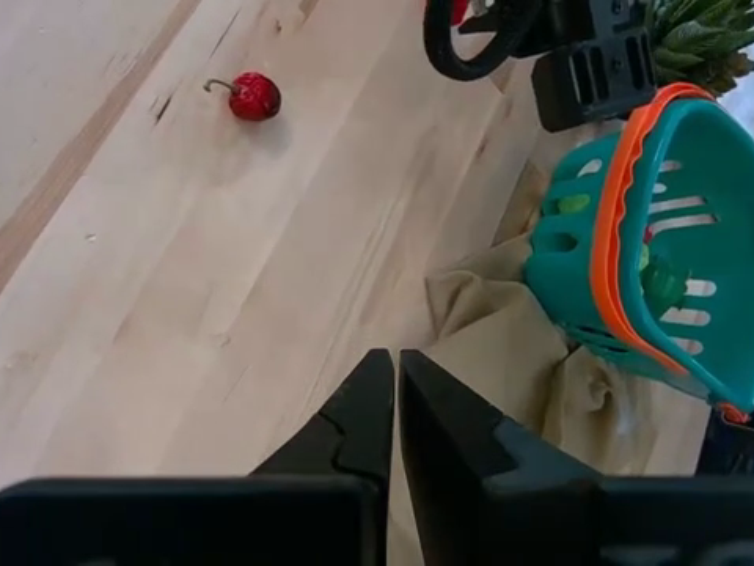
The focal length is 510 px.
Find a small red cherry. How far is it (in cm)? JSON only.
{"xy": [253, 101], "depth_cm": 22.9}
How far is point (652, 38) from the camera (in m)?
0.324
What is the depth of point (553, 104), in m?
0.245
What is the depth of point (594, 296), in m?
0.283
